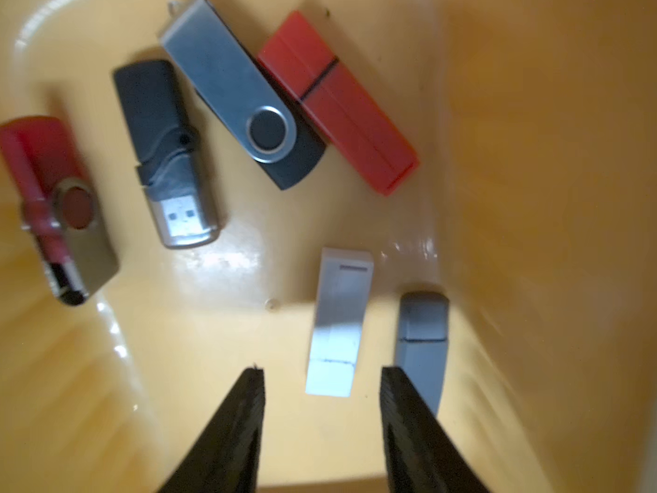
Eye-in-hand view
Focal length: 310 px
the dark red usb flash drive near (296, 58) offset from gripper (L/R) - Left 0.4 centimetres.
forward gap from the fingertips along the gripper's axis to the dark red usb flash drive near (296, 58) - 3.4 centimetres.
Gripper-view vertical move to the dark red usb flash drive near (296, 58) - Up.
